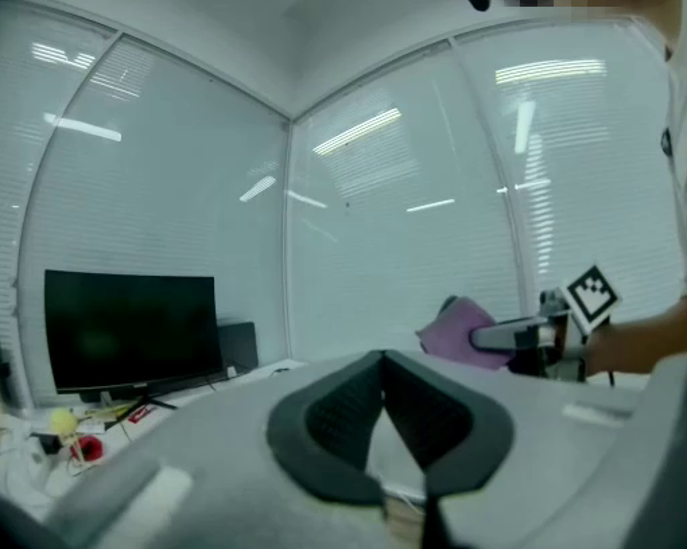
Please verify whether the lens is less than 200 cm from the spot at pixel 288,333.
yes
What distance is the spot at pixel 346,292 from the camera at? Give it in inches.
39.2 in
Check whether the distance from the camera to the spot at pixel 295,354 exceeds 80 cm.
yes
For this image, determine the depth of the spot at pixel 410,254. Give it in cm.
79.7 cm
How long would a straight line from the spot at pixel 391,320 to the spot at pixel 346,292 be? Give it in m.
0.260 m
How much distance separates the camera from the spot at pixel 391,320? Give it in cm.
85.4 cm
